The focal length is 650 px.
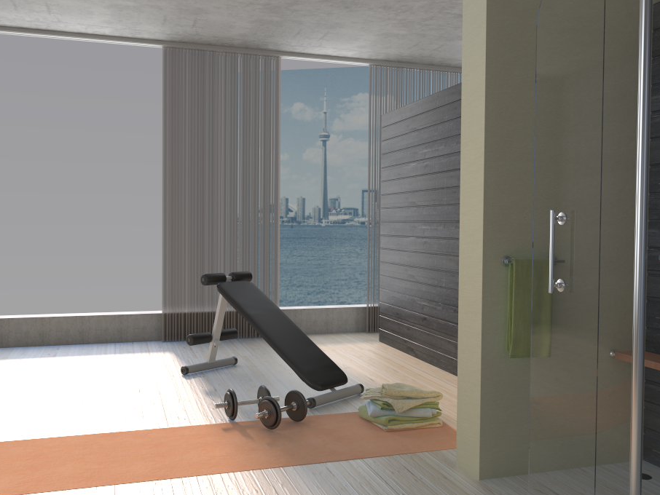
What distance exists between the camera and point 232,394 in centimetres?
360

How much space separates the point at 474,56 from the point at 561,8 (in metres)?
0.55

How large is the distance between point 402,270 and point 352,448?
2627mm

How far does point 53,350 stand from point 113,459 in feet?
9.49

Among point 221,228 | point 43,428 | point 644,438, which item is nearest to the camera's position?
point 644,438

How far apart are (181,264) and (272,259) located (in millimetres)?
862

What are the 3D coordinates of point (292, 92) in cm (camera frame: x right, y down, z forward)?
(-211, -870, 3619)

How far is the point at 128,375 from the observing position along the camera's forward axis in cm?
467

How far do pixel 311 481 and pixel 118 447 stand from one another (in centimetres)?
103

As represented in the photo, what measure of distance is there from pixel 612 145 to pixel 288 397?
2.25m

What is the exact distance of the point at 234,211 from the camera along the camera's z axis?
20.2ft

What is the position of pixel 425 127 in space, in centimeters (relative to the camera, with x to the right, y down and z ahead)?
(77, -97, 524)

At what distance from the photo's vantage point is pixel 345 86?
117 feet

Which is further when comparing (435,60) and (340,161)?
(340,161)

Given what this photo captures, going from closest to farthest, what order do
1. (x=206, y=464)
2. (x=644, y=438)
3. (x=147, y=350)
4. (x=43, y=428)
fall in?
(x=644, y=438) → (x=206, y=464) → (x=43, y=428) → (x=147, y=350)

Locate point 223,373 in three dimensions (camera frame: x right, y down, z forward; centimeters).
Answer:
(-79, 93, 475)

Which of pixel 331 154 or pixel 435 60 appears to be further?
pixel 331 154

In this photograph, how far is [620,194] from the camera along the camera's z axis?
2.07 meters

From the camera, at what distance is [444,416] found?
376 centimetres

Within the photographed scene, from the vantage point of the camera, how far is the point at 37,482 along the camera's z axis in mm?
2724

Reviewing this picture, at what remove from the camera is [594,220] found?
2.18m

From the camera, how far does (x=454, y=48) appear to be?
6055 mm

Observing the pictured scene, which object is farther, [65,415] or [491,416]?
[65,415]
